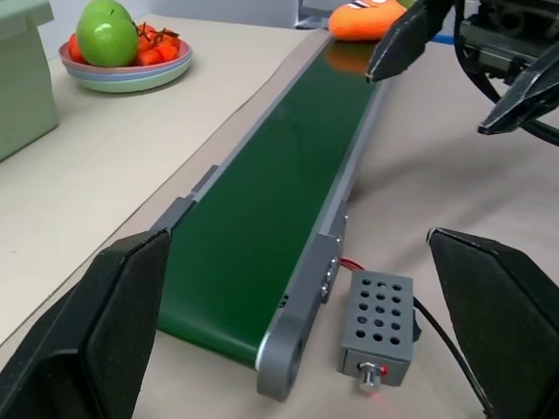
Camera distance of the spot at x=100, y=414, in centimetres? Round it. 6
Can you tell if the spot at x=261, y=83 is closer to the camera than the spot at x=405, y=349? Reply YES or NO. NO
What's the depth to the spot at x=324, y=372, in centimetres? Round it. 23
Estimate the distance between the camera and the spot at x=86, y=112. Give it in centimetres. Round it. 50
